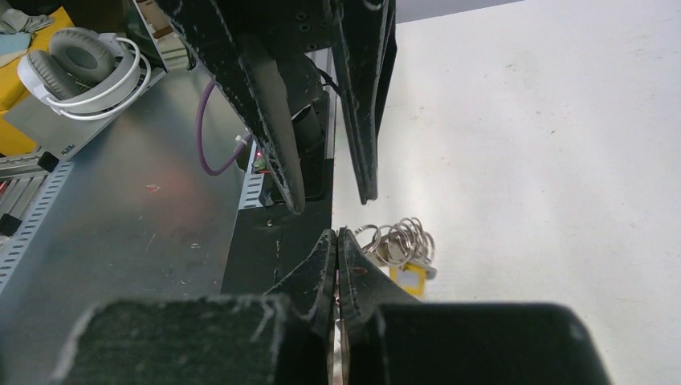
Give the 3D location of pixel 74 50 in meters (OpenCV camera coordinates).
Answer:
(-0.499, -0.270, 0.641)

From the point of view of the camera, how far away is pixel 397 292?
0.268ft

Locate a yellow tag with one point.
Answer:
(409, 279)

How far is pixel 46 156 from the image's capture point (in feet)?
1.90

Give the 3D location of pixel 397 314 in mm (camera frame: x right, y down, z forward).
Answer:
(5, 11, 32)

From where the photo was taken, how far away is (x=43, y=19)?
79.79 inches

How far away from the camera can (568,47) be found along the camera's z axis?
1.578ft

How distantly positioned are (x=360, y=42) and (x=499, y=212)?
0.31m

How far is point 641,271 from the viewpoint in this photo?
1.016ft

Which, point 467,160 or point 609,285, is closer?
point 609,285

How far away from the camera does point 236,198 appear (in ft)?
1.53

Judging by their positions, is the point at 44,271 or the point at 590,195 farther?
the point at 44,271

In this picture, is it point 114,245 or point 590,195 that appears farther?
point 114,245

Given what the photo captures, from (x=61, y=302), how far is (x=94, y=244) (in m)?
0.08

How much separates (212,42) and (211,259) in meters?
0.35

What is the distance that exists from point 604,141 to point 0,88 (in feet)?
7.92

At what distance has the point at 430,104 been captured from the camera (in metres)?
0.48

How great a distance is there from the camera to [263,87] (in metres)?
0.13
